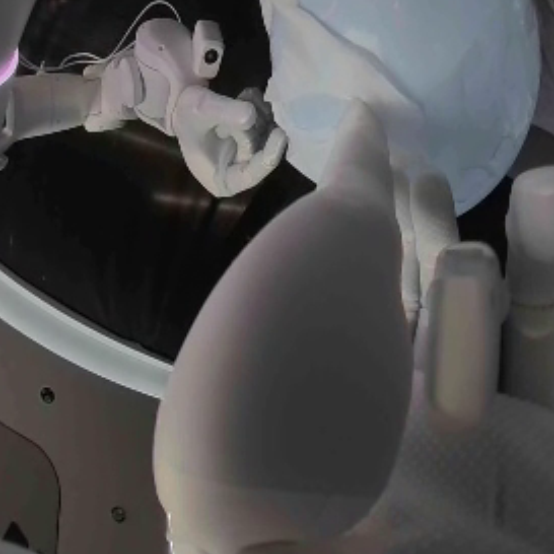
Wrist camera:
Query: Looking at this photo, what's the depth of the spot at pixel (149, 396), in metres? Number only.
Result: 1.615
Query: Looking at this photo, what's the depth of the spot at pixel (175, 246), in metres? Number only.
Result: 1.426
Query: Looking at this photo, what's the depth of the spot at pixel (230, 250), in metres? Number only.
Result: 1.497
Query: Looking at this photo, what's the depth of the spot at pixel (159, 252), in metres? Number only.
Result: 1.420
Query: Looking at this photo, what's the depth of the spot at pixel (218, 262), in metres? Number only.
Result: 1.540
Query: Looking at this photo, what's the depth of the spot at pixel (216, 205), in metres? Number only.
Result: 1.360
